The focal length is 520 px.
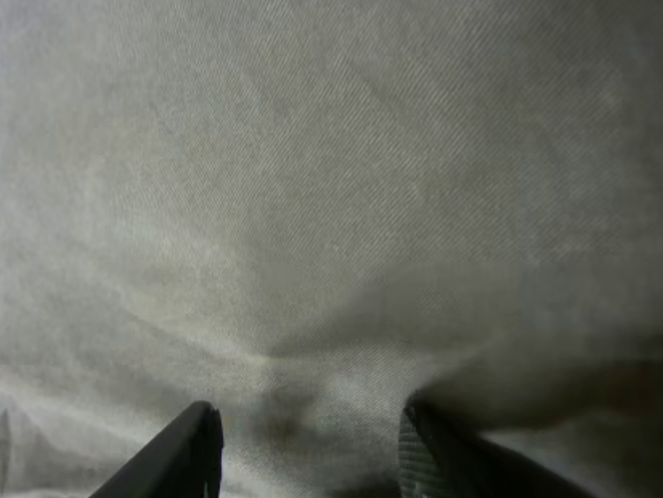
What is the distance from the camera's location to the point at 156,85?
0.094 m

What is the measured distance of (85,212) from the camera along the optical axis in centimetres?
12.0

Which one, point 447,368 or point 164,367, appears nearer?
point 447,368

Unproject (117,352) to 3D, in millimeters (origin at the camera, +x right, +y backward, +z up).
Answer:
(-57, -137, -28)

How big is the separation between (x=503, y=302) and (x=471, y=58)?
3.6cm

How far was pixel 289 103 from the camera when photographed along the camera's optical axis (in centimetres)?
8.2

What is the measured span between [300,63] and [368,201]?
24 millimetres

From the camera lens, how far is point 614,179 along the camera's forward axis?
6.6 centimetres

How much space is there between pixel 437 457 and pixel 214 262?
2.17 inches

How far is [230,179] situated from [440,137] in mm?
40

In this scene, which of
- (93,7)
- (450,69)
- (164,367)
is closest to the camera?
(450,69)

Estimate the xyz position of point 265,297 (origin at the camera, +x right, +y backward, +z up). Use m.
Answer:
(-0.013, -0.100, -0.009)

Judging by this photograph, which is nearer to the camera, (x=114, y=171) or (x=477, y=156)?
(x=477, y=156)

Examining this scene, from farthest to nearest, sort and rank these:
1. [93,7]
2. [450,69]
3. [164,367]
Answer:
1. [164,367]
2. [93,7]
3. [450,69]

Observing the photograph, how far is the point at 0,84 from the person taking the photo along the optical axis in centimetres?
11.9

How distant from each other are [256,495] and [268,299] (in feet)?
0.187

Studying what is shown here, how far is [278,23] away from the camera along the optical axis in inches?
3.02

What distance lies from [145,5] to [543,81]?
6.5cm

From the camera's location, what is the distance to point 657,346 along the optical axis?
0.071 meters

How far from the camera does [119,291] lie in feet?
0.410

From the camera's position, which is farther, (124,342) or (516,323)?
(124,342)

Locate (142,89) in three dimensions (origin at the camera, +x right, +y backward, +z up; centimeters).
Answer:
(-3.6, -9.6, 3.0)

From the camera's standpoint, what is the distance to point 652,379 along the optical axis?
0.238 ft
